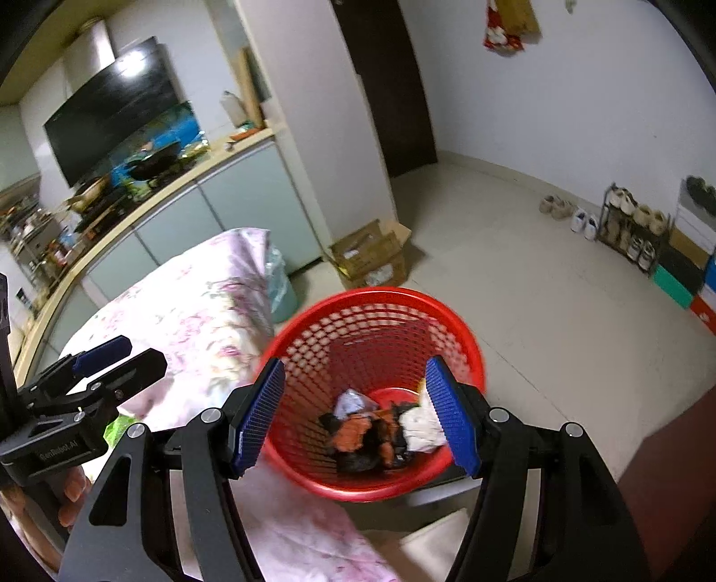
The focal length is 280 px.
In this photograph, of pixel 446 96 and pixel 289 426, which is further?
pixel 446 96

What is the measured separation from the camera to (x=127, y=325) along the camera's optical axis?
0.369 m

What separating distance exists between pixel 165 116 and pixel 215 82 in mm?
346

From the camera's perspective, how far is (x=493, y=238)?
1264mm

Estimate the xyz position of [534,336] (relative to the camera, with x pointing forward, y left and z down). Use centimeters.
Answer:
(84.8, -65.4, 15.7)

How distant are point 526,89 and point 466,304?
1.374 meters

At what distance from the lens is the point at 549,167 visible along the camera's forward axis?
1.281 meters

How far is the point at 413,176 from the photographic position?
2006 millimetres

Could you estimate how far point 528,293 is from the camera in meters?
0.982

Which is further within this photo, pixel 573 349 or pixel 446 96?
pixel 446 96

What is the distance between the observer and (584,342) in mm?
745

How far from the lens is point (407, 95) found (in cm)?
169.8

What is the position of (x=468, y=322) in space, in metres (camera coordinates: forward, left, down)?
(0.989, -0.433, 0.109)

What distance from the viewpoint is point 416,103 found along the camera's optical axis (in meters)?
1.761

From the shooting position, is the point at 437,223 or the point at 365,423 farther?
the point at 437,223

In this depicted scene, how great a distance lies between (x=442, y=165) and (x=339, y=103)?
1518 mm

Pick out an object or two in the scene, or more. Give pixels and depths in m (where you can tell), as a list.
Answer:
- red mesh basket (376, 314)
- pink floral quilt (197, 314): 0.318 m
- white mesh rag (421, 430)

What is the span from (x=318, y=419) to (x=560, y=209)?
63.28 inches
